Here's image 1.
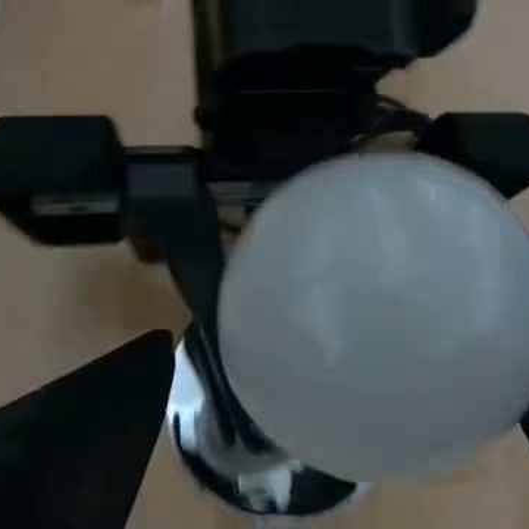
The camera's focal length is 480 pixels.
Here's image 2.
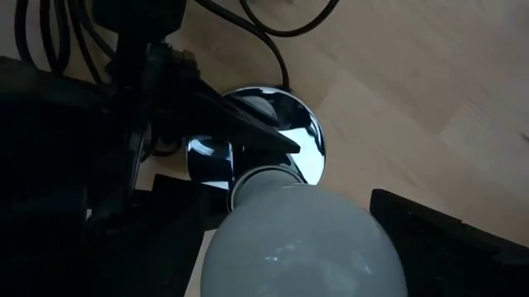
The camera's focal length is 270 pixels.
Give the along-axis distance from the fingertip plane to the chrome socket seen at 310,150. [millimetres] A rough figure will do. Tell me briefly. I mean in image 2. Roughly 90 millimetres ahead of the tips.
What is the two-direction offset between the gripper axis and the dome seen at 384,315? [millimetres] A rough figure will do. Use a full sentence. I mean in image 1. Move 5 millimetres to the right and 21 millimetres up to align with the dome seen at 384,315.
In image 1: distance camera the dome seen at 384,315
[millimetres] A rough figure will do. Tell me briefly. It's about 77 millimetres away.
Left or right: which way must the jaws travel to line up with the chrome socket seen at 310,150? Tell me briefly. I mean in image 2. Right for the chrome socket seen at 310,150.
